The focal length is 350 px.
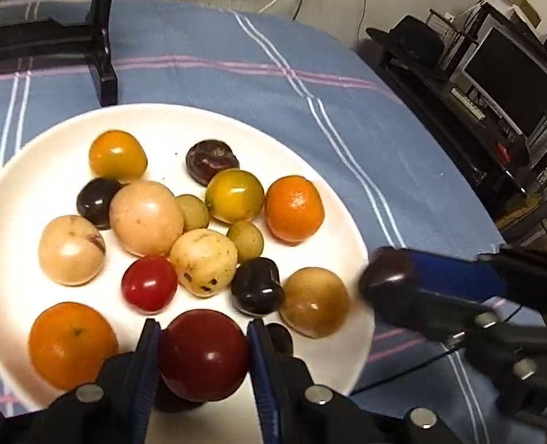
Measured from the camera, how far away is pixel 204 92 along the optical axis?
339 millimetres

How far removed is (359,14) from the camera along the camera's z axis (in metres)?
1.127

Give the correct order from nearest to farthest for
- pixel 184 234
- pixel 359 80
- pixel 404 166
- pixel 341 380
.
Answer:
pixel 341 380 < pixel 184 234 < pixel 404 166 < pixel 359 80

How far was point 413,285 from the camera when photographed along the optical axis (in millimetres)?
136

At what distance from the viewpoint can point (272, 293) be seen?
7.99 inches

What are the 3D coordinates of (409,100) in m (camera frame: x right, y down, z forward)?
(0.468, -0.401, 1.073)

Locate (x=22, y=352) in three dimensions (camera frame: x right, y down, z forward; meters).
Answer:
(-0.119, 0.064, 0.131)

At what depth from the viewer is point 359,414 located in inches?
2.83

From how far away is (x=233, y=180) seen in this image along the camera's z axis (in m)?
0.233

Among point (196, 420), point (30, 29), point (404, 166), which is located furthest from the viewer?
point (404, 166)

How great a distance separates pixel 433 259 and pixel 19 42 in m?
0.387

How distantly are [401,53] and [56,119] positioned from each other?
3.657 ft

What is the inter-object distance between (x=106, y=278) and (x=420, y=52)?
1.209 metres

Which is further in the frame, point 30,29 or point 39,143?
point 30,29

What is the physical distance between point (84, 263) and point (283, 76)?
330 mm

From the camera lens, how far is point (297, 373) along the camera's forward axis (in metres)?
0.090

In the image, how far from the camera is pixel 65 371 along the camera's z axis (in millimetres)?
125

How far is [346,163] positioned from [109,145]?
22.6 centimetres

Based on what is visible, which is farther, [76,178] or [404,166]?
[404,166]

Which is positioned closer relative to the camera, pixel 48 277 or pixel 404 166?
pixel 48 277

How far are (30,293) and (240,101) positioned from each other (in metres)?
0.268

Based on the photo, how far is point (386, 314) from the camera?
140mm

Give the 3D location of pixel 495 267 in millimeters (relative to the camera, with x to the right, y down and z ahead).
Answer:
(109, 20, 146)
